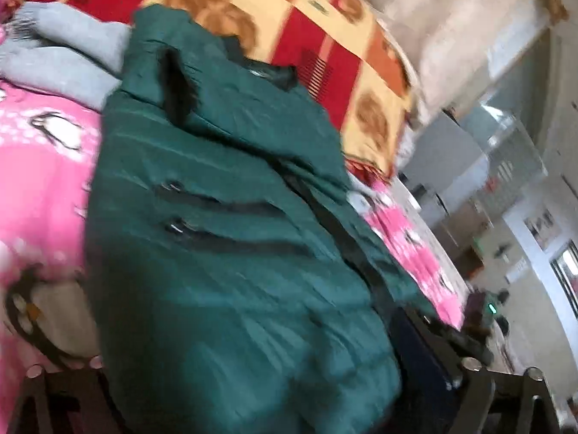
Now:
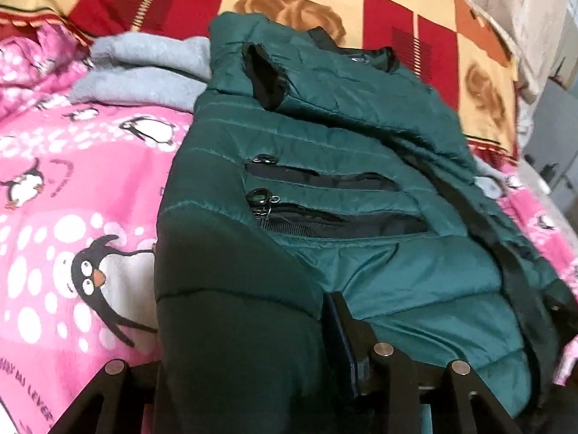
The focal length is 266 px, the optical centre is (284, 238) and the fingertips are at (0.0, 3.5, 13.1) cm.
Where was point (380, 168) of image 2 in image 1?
[269, 196]
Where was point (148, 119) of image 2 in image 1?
[57, 116]
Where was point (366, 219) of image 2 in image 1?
[257, 245]
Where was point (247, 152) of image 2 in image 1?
[157, 176]
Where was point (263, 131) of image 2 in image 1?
[171, 152]
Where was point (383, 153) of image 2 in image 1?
[271, 177]
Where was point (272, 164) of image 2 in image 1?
[179, 190]
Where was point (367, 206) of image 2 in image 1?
[258, 233]
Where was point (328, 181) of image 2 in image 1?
[226, 209]
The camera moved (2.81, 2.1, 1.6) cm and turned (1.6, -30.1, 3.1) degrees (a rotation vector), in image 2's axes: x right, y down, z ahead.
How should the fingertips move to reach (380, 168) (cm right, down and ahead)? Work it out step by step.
Match in image 1: (269, 196)
Lens distortion: too large to triangulate
Depth by eye ≈ 19.2 cm
Right of the camera ≈ 7.5 cm
Down from the camera ≈ -5.4 cm
From the fingertips = (right, down, depth) - fingertips = (7.5, -5.4, 19.2) - (0.0, 3.5, 13.1) = (7.5, -8.9, 6.1) cm
Between the fingers? no
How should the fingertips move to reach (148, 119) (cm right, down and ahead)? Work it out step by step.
Match in image 1: (57, 116)
Lens distortion: too large to triangulate
Depth by eye ≈ 19.6 cm
Right of the camera ≈ -12.1 cm
Down from the camera ≈ -10.6 cm
From the fingertips = (right, down, depth) - fingertips = (-12.1, -10.6, 19.6) - (0.0, 3.5, 13.1) = (-12.1, -14.1, 6.5) cm
Between the fingers? no
